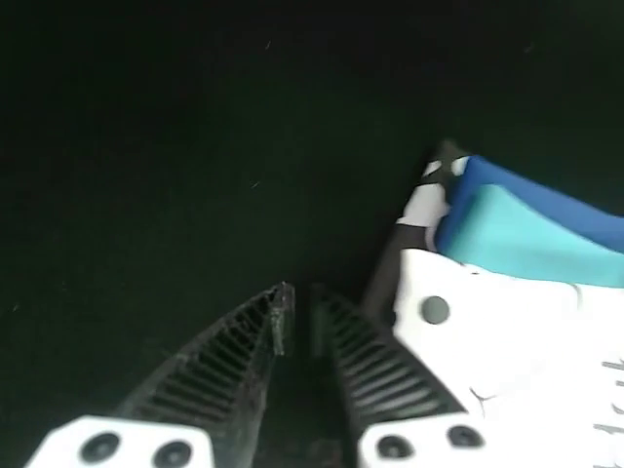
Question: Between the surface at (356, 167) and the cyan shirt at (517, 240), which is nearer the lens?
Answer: The cyan shirt at (517, 240).

